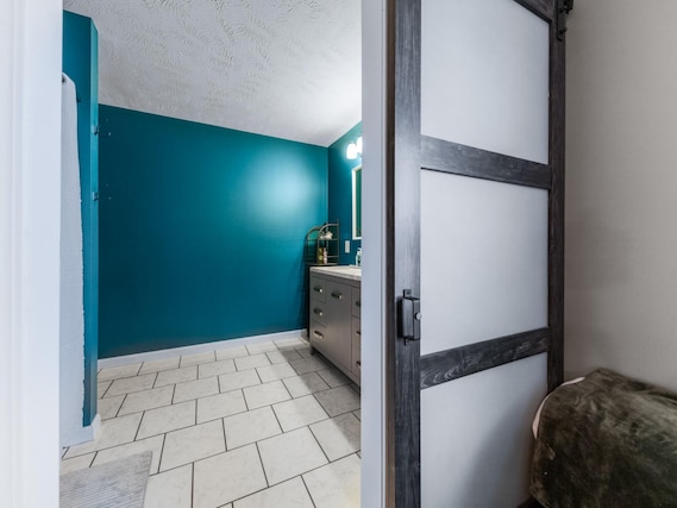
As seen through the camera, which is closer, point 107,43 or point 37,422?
point 37,422

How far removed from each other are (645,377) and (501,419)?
1.73 ft

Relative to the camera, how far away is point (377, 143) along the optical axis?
2.54 ft

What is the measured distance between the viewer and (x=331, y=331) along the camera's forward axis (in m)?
2.42

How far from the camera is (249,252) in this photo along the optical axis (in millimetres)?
3074

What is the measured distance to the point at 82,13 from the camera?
150 cm

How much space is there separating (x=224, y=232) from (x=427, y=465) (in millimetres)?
2791

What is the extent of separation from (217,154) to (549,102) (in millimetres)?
2871

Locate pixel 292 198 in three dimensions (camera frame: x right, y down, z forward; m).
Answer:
(-0.60, -0.70, 3.28)

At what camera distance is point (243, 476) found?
1298mm

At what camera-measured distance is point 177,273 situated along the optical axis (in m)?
2.74

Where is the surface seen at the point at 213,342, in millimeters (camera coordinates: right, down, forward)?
(-1407, 985, 2873)

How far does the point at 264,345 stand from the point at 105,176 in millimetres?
2360

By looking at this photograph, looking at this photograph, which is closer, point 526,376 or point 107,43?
point 526,376

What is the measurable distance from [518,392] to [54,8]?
1643mm

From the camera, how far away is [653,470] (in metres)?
0.72

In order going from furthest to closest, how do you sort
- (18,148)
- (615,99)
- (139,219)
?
(139,219), (615,99), (18,148)

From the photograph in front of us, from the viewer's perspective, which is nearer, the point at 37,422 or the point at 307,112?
the point at 37,422

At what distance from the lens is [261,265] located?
3143mm

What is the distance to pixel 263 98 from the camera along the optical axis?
2358 millimetres

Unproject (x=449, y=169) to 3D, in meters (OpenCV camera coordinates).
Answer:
(0.34, -0.26, 0.84)

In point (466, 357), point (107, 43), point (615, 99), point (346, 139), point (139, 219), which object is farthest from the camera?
point (346, 139)

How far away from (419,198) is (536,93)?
2.64 feet
